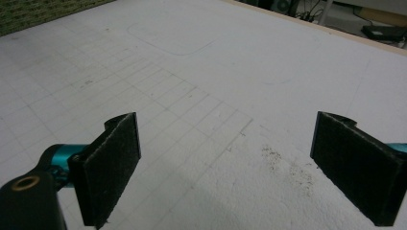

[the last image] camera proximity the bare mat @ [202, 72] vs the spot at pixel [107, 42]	bare mat @ [202, 72]
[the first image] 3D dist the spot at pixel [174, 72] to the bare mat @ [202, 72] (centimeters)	3.6
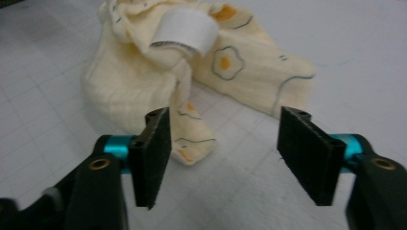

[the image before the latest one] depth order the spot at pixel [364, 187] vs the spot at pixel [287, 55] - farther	spot at pixel [287, 55]
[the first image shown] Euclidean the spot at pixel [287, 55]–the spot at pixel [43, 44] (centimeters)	36.7
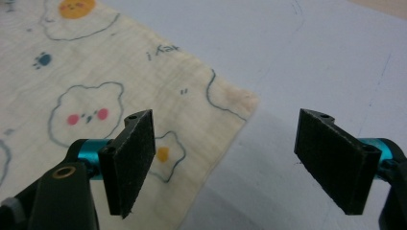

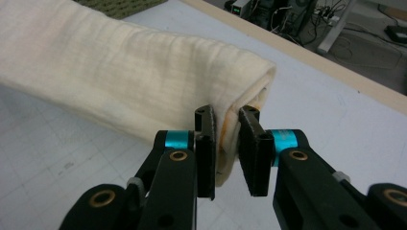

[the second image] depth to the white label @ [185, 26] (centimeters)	14.1
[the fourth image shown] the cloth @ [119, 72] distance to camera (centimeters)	14.5
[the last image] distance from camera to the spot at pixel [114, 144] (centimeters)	23.3
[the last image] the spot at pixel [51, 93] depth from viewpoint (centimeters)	15.1
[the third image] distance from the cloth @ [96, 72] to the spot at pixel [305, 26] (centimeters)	17.8
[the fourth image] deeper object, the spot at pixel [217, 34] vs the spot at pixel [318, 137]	spot at pixel [217, 34]
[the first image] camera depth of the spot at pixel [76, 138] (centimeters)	19.6
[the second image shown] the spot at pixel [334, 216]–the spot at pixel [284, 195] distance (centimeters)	3.0
